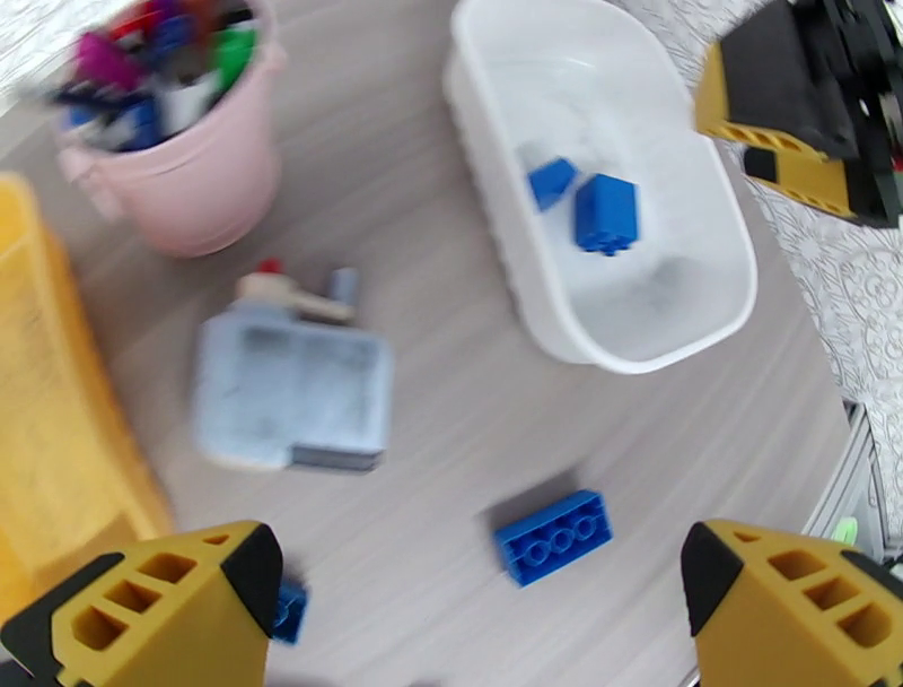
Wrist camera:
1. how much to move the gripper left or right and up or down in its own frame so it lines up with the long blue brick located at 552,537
4.5 centimeters right and 12.1 centimeters down
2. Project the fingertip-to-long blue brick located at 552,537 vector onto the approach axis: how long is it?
10.2 centimeters
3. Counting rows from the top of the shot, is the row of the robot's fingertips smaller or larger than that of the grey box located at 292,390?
larger
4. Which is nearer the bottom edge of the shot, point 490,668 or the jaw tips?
point 490,668
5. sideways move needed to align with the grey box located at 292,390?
6.9 centimeters left
